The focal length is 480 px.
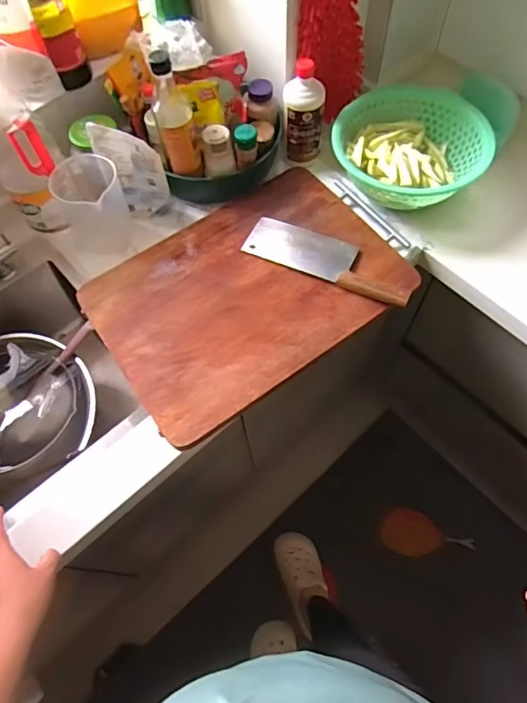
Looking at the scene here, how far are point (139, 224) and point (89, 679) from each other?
1.09 metres

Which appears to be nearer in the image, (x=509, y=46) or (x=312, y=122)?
(x=312, y=122)

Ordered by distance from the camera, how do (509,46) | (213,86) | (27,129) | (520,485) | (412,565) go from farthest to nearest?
(412,565) > (520,485) > (509,46) > (213,86) > (27,129)

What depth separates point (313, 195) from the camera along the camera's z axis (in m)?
0.87

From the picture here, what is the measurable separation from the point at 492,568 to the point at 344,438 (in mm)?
504

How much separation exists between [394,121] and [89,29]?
0.57m

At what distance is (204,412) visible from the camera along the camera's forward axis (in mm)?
706

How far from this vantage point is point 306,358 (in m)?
0.74

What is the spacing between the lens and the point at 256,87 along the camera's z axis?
84.3cm

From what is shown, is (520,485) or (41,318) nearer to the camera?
(41,318)

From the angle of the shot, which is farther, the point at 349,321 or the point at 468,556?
the point at 468,556

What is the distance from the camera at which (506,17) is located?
1069 millimetres

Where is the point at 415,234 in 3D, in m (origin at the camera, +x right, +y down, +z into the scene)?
(0.271, -0.209, 0.849)

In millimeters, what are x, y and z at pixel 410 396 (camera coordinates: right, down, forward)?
(415, 126, 1346)

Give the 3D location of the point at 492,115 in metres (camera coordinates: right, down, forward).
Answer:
(0.443, -0.457, 0.923)

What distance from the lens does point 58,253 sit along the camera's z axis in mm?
883

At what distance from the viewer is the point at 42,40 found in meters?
0.75

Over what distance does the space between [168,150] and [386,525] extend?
1099 mm

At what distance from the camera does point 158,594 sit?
1330 millimetres

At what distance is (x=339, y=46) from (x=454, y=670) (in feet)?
4.72

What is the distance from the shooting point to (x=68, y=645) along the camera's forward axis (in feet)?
3.50

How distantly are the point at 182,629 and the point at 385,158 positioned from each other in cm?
121.4

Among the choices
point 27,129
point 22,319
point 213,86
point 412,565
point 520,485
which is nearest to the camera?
point 27,129
